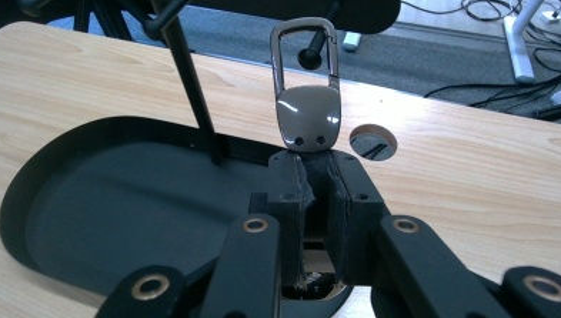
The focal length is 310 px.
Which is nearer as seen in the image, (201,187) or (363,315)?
(363,315)

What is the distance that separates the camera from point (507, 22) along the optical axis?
4.918ft

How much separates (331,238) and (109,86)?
382 millimetres

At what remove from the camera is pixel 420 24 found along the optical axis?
156.0 cm

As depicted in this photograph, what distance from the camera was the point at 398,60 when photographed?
139.9cm

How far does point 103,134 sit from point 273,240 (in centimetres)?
30.2

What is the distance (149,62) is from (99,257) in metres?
0.258

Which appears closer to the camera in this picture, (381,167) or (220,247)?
(220,247)

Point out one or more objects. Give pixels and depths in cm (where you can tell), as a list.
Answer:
- black oval tray (90, 201): 28.2 cm
- rack peg (311, 56)
- metal carabiner clip (307, 94): 10.7 cm

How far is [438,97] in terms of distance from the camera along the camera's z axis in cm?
125.3

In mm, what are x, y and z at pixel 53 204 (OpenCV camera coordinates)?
(-205, 41, 281)

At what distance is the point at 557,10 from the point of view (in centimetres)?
153.4

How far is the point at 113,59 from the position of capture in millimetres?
410

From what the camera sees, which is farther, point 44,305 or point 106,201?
point 106,201

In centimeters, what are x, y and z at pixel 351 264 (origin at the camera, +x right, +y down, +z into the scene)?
(1.9, 2.8, 8.1)

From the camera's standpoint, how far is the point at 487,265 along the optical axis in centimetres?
24.6

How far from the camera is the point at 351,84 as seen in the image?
1.229 feet

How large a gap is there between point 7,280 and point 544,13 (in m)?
2.181
